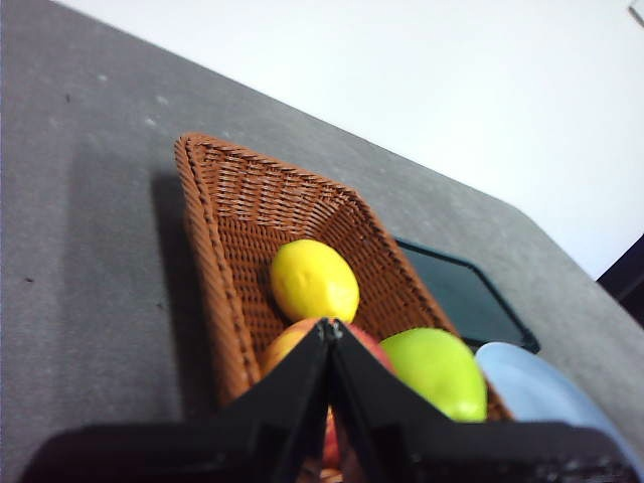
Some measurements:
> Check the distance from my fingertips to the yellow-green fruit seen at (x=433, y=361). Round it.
Distance is 0.15 metres.
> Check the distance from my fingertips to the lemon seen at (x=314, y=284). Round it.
Distance is 0.17 metres.
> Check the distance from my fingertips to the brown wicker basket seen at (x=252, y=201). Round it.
Distance is 0.29 metres.
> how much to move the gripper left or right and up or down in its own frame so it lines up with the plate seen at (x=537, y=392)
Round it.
Go 0.21 metres right and 0.24 metres down.
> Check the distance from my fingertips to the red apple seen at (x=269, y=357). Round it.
Distance is 0.10 metres.
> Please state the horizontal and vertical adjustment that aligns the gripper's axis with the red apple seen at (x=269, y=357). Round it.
Shift 0.03 metres left and 0.06 metres down.
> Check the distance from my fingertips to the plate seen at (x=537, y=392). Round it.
Distance is 0.42 metres.
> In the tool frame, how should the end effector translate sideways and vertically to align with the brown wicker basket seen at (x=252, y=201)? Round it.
Shift 0.07 metres left and 0.04 metres down.
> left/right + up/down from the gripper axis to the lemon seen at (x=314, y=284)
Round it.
You'd move 0.01 metres left and 0.06 metres down.
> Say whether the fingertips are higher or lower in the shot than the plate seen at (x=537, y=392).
In the shot, the fingertips appear higher than the plate seen at (x=537, y=392).
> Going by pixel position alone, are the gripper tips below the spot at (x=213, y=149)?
Yes.
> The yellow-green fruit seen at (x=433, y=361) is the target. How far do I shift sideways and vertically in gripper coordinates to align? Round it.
Shift 0.06 metres right and 0.09 metres down.
